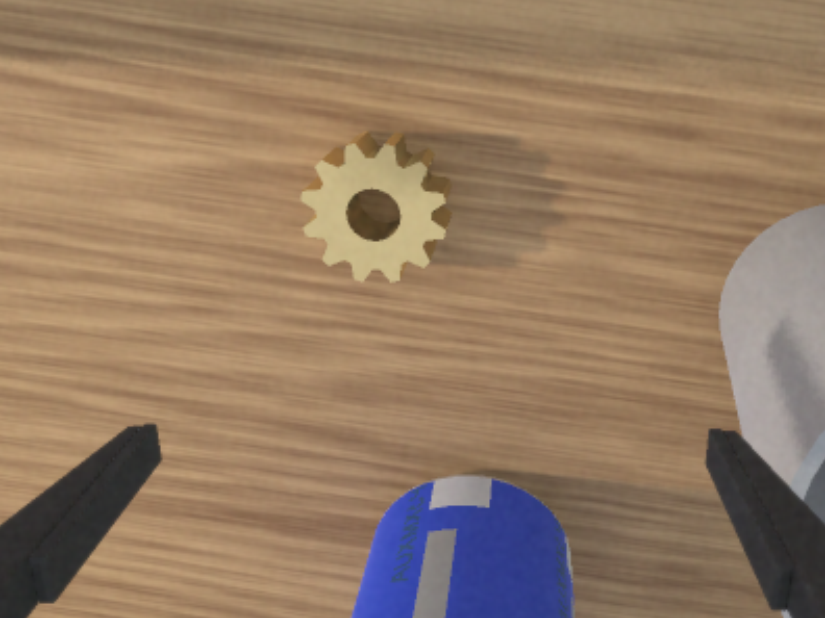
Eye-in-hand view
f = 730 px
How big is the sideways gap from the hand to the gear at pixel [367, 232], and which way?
0.026 m to the left.
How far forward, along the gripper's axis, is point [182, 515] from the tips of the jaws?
0.110 m.
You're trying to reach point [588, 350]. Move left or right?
Right.
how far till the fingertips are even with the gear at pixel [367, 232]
0.093 m.
